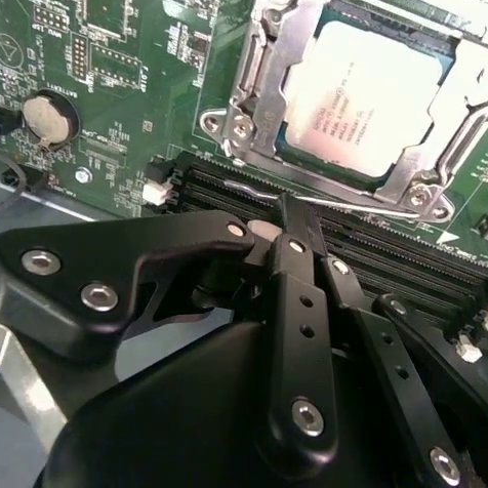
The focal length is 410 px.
Q1. Tell me if the cpu would slide into a 2.1 cm opening without touching the sides. Reply YES or NO.
A1. NO

Q2. Of the cpu and the coin battery, which sits deeper in the scene?
A2. coin battery

